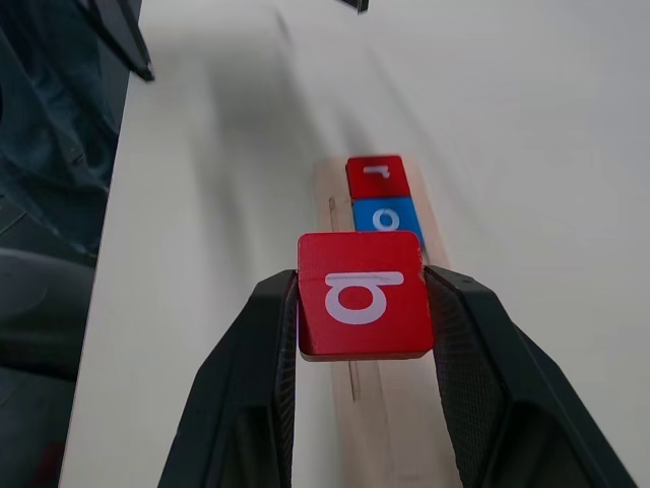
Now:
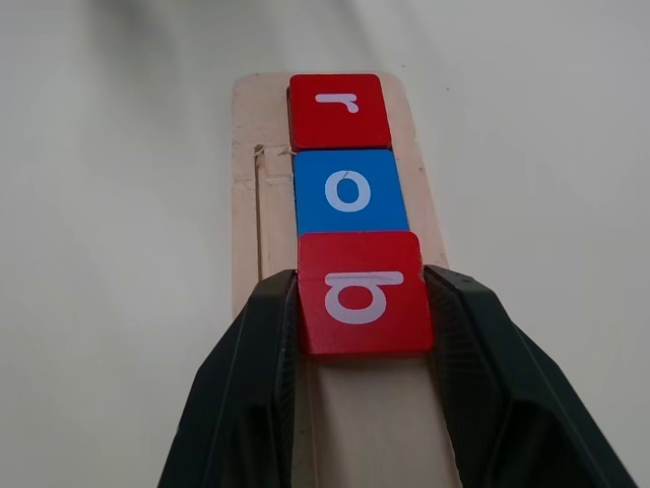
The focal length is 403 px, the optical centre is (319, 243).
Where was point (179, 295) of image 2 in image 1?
hidden
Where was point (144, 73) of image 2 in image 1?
[251, 185]
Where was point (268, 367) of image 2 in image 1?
on the gripper
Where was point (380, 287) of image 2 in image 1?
moved
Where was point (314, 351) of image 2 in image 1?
on the gripper
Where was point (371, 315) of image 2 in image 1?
moved
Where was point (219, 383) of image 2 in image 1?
on the gripper
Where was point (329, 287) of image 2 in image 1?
moved
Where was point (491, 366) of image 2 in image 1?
on the gripper
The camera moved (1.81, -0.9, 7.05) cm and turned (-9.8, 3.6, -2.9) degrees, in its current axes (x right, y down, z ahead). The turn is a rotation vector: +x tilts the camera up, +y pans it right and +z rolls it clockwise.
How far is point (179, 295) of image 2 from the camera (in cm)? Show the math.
Match in image 1: hidden, so can't triangulate
Estimated depth ≈ 12.2 cm
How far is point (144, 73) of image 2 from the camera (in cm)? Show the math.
Match in image 1: (251, 185)
Lens distortion: small
Without the rotation = (251, 185) rotated by (9.8, -3.6, 2.9) degrees = (226, 107)
Parallax in x = 226 - 144 = 82 px
Pixels from centre = 226 - 319 = -93 px
Depth = (focal length × move right - pixels from centre × move ahead) / parallax = (403 × 1.81 - (-93) × 7.05) / 82 = (729.43 - (-655.65)) / 82 = 1385.08 / 82 = 16.9 cm
